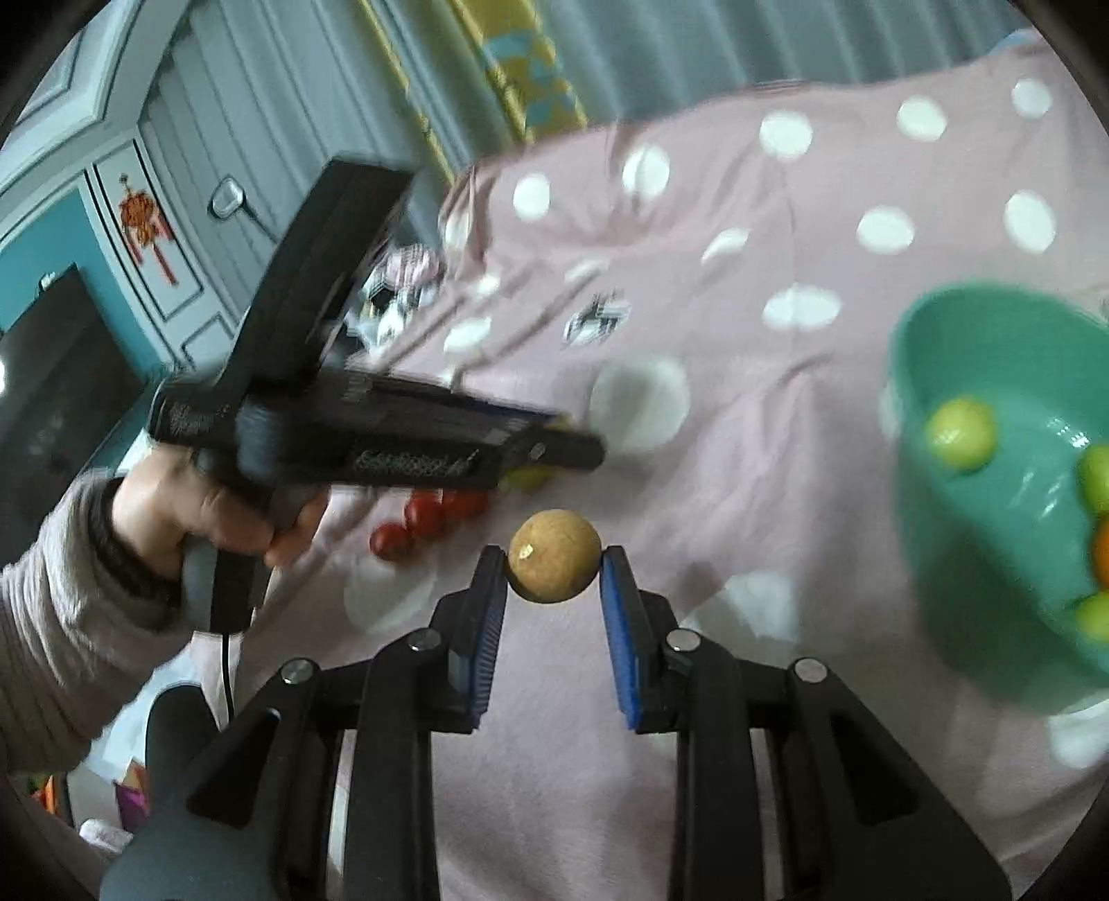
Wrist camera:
How wide should I open the fingers to get around the tan round fruit?

Around 1in across.

